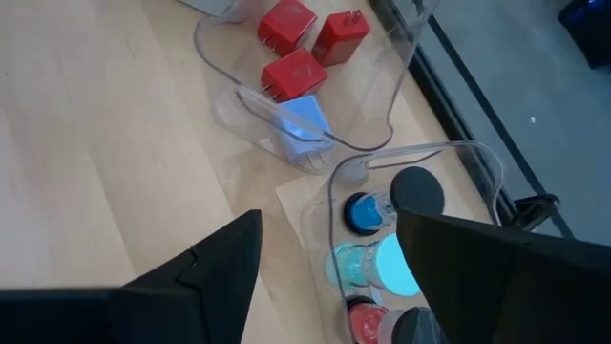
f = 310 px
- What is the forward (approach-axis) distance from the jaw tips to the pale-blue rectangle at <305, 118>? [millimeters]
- About 216 mm.
